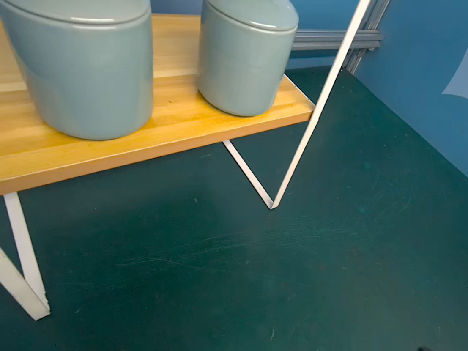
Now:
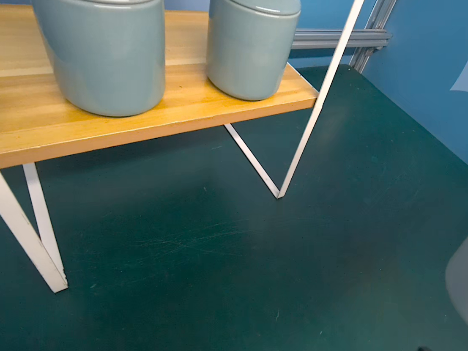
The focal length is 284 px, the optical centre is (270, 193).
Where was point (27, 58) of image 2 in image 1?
[0, 72]
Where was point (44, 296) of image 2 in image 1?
[24, 325]
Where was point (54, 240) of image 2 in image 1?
[35, 262]
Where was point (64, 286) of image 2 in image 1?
[46, 312]
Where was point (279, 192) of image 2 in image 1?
[272, 202]
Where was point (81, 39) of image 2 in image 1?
[59, 62]
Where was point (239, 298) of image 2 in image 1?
[233, 318]
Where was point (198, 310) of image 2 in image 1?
[190, 332]
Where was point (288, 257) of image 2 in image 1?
[282, 272]
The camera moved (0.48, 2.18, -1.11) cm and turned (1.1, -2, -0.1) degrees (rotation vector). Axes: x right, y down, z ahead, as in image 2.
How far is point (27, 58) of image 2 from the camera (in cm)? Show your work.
In image 1: (0, 72)
Lens distortion: small, but non-square pixels can throw off triangulation
Depth by eye ≈ 22.9 cm
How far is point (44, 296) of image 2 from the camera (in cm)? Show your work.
In image 1: (24, 325)
Lens distortion: small, but non-square pixels can throw off triangulation
Depth by eye ≈ 26.4 cm
